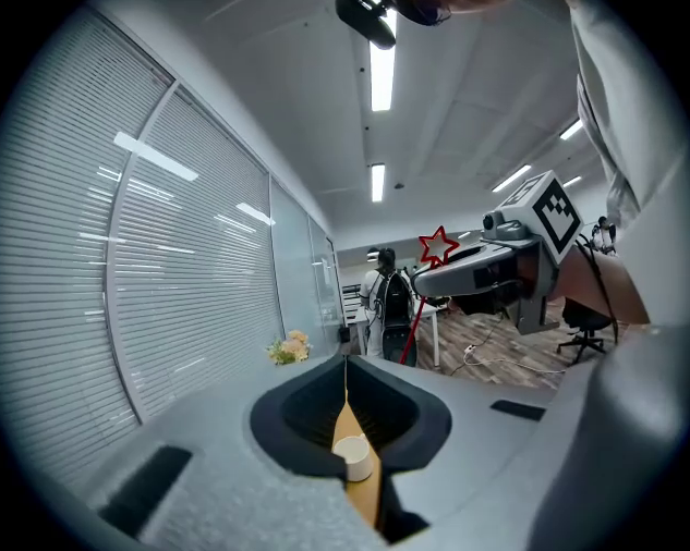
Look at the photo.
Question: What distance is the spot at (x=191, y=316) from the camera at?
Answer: 52.6 centimeters

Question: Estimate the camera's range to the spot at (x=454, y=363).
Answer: 165.4 centimeters

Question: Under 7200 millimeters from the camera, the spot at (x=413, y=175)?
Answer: yes

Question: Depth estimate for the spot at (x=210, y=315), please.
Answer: 63.1 centimeters

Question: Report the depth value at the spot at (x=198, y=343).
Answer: 53.0 centimeters

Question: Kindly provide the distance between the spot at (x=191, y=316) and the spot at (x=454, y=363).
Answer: 243.7 centimeters

